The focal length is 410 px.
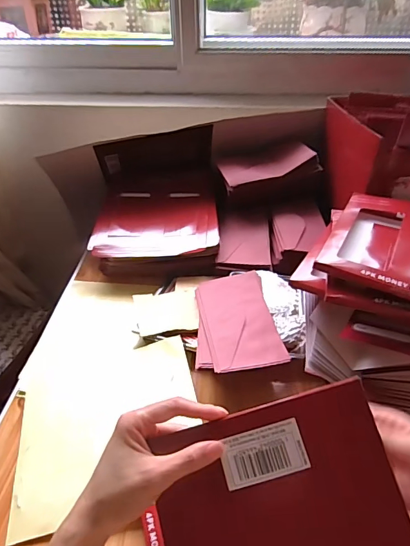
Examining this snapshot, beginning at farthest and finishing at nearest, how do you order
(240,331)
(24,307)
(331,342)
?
1. (24,307)
2. (240,331)
3. (331,342)

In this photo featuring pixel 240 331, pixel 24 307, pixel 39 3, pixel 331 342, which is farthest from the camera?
pixel 39 3

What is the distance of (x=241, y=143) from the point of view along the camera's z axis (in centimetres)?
84.6

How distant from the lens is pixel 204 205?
0.79m

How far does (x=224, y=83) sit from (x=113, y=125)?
26.1cm

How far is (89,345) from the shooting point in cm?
59.7

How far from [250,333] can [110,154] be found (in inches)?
19.47

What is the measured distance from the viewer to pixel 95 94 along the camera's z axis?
899mm

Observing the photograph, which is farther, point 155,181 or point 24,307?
point 24,307

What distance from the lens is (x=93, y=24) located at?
3.931 ft

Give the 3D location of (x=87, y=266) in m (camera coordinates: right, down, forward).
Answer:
(-0.221, -0.013, 0.784)

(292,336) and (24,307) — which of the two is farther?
(24,307)

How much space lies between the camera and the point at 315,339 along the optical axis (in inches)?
19.56

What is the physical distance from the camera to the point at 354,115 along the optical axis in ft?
2.30

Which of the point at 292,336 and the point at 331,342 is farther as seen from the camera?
the point at 292,336

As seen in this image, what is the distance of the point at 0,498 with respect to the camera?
44.4 centimetres

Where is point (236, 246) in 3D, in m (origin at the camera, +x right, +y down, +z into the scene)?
(0.056, -0.046, 0.735)

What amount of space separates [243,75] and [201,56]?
4.07 inches

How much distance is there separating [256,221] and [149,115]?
1.138 ft

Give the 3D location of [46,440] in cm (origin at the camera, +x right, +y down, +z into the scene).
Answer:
(-18.9, 19.9, 49.7)

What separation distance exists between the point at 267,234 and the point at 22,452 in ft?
1.71

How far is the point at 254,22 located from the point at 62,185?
2.906 ft

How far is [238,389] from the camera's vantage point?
1.859 feet
